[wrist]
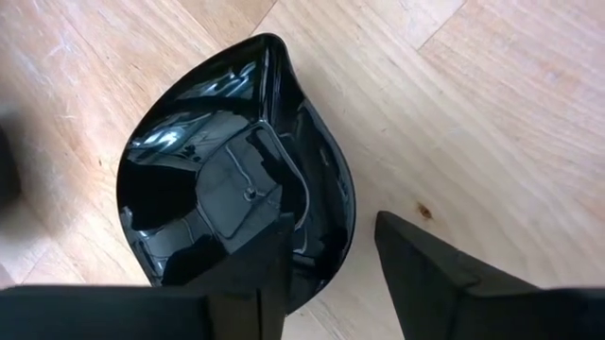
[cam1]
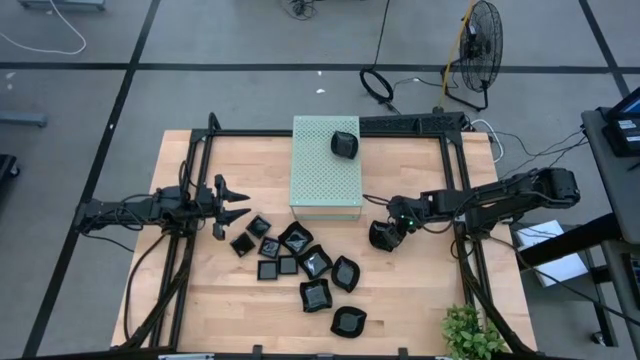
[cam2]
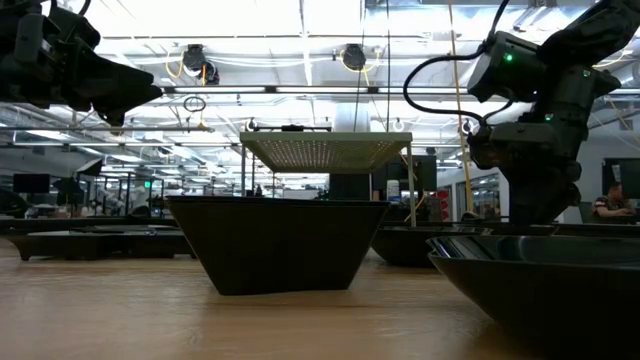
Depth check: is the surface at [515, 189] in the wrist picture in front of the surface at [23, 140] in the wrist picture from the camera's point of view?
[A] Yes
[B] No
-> [A] Yes
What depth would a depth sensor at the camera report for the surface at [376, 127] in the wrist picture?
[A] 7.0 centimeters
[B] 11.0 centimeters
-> [B] 11.0 centimeters
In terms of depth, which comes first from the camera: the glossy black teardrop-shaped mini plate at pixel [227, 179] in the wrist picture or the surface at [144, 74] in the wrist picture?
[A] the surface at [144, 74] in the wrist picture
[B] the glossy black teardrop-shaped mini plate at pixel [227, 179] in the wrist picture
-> [B] the glossy black teardrop-shaped mini plate at pixel [227, 179] in the wrist picture
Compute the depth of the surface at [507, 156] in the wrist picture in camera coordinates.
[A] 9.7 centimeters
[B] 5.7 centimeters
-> [A] 9.7 centimeters
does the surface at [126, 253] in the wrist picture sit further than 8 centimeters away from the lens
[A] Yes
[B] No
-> [A] Yes
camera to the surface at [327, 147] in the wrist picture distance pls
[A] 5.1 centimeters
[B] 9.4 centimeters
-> [B] 9.4 centimeters
